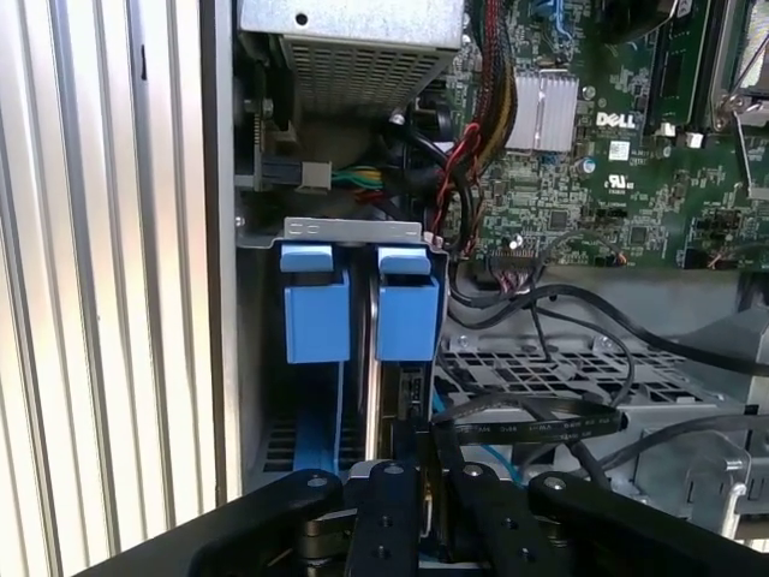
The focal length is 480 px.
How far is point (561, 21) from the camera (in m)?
0.275
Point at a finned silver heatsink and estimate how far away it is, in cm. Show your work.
Position in the image: (541, 111)
Opposite edges: (538, 151), (547, 72)
Apparent size = √((547 - 538)² + (151 - 72)²) = 80 px
True size ≈ 4.5 cm
Distance from the camera = focal length × true size / apparent size = 480 × 4.5 / 80 = 27.0 cm
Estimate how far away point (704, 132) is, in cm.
29.0
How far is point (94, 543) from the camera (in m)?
0.329
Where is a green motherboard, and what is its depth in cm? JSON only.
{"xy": [625, 144], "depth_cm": 29.7}
